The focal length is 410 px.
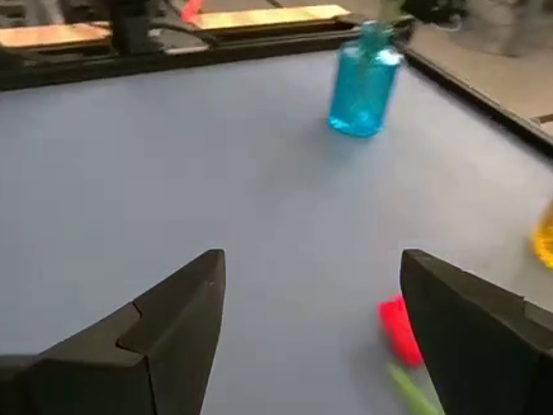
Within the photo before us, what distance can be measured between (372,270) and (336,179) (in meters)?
0.108

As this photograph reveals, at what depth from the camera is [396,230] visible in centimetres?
34.6

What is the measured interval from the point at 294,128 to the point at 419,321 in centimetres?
36.7

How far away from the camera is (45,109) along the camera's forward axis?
437mm

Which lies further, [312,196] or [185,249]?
[312,196]

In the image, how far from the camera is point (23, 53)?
46.0 centimetres

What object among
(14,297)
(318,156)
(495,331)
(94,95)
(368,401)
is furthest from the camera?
(94,95)

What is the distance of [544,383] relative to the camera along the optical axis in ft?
0.194

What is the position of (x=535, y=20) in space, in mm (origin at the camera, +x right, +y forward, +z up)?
(1815, 2801, 1303)

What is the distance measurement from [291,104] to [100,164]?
0.729 ft

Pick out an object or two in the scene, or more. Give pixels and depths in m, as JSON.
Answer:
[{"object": "red tulip", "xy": [397, 328], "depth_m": 0.253}]

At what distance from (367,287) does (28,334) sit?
0.733 ft

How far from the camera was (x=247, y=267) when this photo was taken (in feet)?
1.005

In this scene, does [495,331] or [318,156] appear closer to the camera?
[495,331]

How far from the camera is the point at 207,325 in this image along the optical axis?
8.5 cm

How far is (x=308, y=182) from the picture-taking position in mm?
384

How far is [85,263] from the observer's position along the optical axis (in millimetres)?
297

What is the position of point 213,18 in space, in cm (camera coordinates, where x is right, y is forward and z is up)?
(-10.1, 65.8, 30.4)
